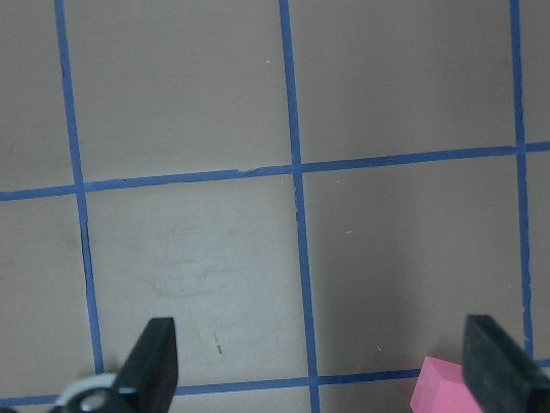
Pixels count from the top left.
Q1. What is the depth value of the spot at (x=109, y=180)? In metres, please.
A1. 0.521 metres

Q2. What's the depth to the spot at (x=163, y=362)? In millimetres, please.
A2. 130 millimetres

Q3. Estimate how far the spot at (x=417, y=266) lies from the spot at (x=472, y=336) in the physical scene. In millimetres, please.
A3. 395 millimetres

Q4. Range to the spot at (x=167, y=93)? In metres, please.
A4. 0.511 metres

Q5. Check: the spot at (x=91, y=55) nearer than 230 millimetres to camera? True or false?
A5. False

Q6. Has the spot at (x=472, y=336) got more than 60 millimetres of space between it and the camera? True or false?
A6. True

